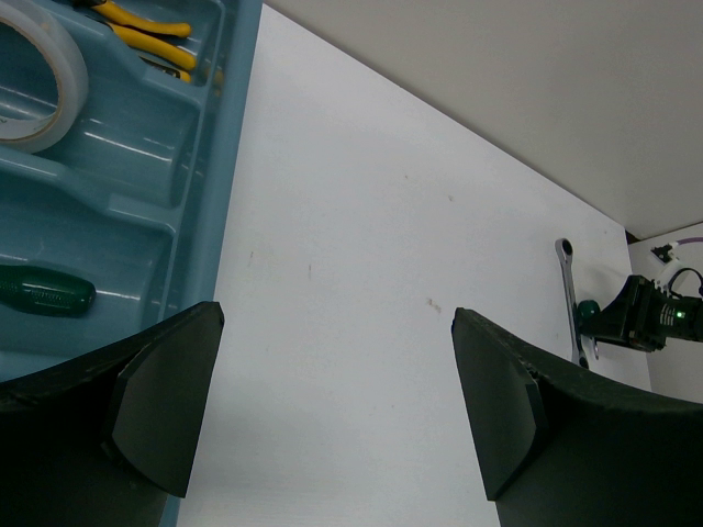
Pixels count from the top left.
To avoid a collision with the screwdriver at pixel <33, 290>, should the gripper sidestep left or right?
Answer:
Right
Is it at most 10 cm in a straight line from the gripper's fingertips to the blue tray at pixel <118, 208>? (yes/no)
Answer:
No
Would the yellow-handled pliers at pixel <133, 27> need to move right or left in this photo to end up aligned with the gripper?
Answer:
Right
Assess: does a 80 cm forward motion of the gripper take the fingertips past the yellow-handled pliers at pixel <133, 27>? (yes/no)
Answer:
Yes
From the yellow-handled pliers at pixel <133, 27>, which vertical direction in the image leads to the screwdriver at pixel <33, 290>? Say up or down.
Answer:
Down
